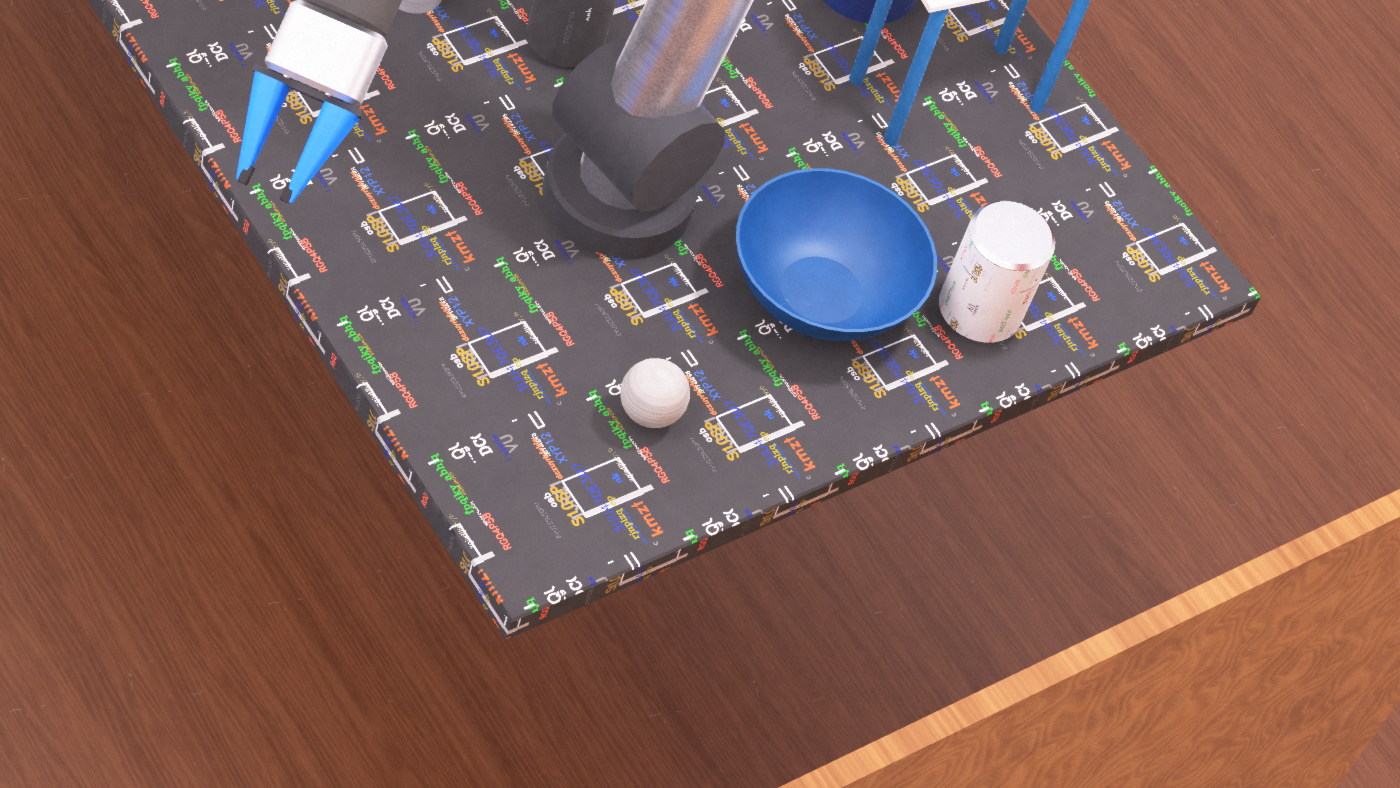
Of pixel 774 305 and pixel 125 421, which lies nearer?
pixel 774 305

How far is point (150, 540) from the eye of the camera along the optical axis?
130.77 inches

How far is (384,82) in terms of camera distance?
2.901 metres

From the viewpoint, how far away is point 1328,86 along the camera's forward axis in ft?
13.178

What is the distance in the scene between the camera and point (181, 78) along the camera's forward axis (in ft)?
9.377

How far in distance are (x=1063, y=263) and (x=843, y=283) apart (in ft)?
0.681

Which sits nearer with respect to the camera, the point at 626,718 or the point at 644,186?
the point at 644,186

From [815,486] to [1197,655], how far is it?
0.363 meters

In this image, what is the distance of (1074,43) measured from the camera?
13.039ft

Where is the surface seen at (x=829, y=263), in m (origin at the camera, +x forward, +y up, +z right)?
(2.876, 0.112, 0.111)

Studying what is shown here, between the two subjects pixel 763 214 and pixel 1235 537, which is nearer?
pixel 763 214

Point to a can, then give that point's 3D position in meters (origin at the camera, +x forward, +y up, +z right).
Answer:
(996,271), at (2.783, 0.102, 0.246)

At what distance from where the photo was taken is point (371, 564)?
3356 mm

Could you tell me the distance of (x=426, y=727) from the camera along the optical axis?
3260 millimetres

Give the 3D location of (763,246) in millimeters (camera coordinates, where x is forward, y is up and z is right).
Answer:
(2854, 125, 54)

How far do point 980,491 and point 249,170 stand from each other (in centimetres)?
129.4

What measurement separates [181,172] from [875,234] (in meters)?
1.013

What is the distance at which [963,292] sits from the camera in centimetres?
282.4

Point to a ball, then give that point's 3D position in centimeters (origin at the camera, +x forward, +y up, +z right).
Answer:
(655, 393), at (269.9, 0.0, -3.6)
